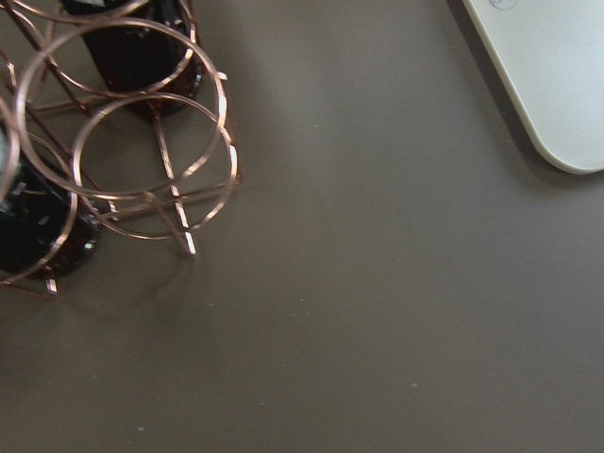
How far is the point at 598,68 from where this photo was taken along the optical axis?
366 millimetres

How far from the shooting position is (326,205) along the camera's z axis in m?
0.32

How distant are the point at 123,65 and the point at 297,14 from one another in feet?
0.53

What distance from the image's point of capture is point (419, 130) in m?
0.34

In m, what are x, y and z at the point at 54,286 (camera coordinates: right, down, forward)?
(-0.165, 0.038, 0.292)

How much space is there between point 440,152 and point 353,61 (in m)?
0.10

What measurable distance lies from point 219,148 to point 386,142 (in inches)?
5.00

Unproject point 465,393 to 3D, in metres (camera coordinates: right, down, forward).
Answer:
(0.105, 0.106, 0.282)

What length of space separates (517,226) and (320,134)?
0.526 feet

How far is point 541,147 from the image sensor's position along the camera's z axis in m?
0.34

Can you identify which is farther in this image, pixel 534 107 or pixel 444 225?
pixel 534 107

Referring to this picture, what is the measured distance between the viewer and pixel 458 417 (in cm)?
27.8

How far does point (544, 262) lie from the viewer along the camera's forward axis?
312 mm

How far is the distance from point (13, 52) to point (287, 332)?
0.31 meters

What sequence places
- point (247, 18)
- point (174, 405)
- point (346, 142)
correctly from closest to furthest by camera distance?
point (174, 405) < point (346, 142) < point (247, 18)

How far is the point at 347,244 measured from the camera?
31.1cm

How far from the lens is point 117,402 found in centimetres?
27.2

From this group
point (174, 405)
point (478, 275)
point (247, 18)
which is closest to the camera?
point (174, 405)

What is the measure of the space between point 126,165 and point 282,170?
4.49 inches

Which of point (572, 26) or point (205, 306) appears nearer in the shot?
point (205, 306)

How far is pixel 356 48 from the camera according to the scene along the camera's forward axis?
36.4 centimetres

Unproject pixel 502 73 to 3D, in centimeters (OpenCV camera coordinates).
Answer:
(16.3, -12.7, 35.7)

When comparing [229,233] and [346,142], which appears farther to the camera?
[346,142]
